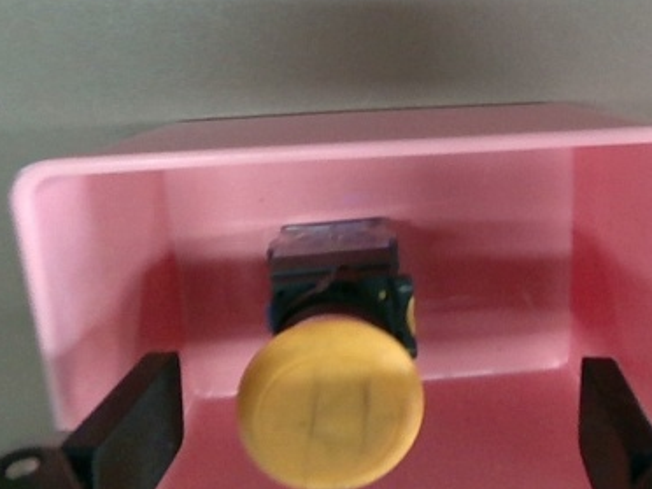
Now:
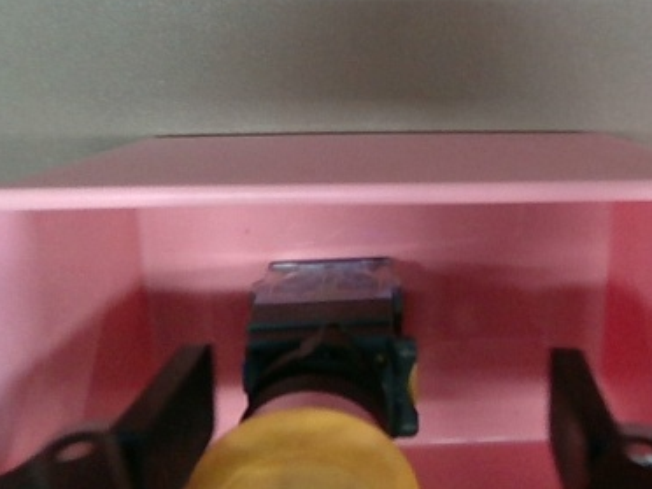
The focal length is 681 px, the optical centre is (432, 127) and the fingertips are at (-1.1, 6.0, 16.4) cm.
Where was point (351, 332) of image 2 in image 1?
[358, 273]
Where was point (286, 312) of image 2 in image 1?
[301, 262]
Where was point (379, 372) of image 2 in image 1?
[382, 306]
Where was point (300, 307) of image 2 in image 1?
[313, 257]
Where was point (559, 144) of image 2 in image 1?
[525, 111]
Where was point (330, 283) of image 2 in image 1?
[335, 239]
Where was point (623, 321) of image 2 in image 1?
[582, 260]
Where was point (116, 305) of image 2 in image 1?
[154, 267]
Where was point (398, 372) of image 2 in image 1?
[398, 306]
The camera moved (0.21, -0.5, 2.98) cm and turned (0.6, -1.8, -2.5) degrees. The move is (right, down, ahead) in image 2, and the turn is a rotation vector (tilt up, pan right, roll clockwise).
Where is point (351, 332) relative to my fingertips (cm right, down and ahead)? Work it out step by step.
Match in image 1: (358, 273)
Lens distortion: small
With the camera's turn undone = (358, 273) rotated by (-0.6, 1.8, 2.5) degrees = (373, 277)
Disparity in y = 277 − 332 = -55 px
Pixels from centre = 277 − 127 = 150 px
Depth = (focal length × move down − pixels from centre × move ahead) / disparity = (681 × (-0.5) − 150 × 2.98) / (-55) = (-340.5 − 447) / (-55) = -787.5 / (-55) = 14.3 cm
Right of the camera = (x − centre x) × depth / focal length = (351 − 432) × 14.3 / 681 = -1.7 cm
Down from the camera = (y − centre y) × depth / focal length = (332 − 127) × 14.3 / 681 = 4.3 cm
Offset = (right, down, depth) − fingertips = (-1.7, 4.3, 14.3) − (-1.1, 6.0, 16.4) = (-0.6, -1.7, -2.1) cm
Is that point where the fingertips would close? no
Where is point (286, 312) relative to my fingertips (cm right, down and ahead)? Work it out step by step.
Match in image 1: (301, 262)
Lens distortion: small
With the camera's turn undone = (301, 262) rotated by (-0.6, 1.8, 2.5) degrees = (317, 263)
Disparity in y = 263 − 312 = -49 px
Pixels from centre = 263 − 127 = 136 px
Depth = (focal length × move down − pixels from centre × move ahead) / disparity = (681 × (-0.5) − 136 × 2.98) / (-49) = (-340.5 − 405.28) / (-49) = -745.78 / (-49) = 15.2 cm
Right of the camera = (x − centre x) × depth / focal length = (286 − 432) × 15.2 / 681 = -3.3 cm
Down from the camera = (y − centre y) × depth / focal length = (312 − 127) × 15.2 / 681 = 4.1 cm
Offset = (right, down, depth) − fingertips = (-3.3, 4.1, 15.2) − (-1.1, 6.0, 16.4) = (-2.2, -1.9, -1.2) cm
Is that point where the fingertips would close? no
